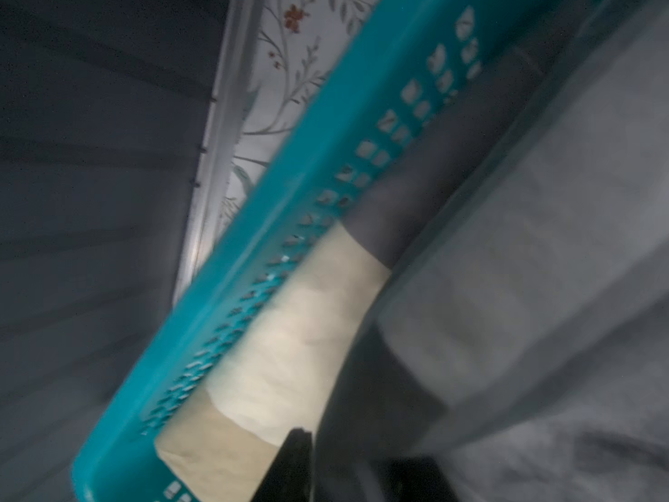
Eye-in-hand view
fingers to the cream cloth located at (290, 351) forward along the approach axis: 5.5 cm
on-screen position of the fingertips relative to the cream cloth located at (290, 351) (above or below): below
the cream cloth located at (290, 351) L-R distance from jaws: left: 2.8 cm
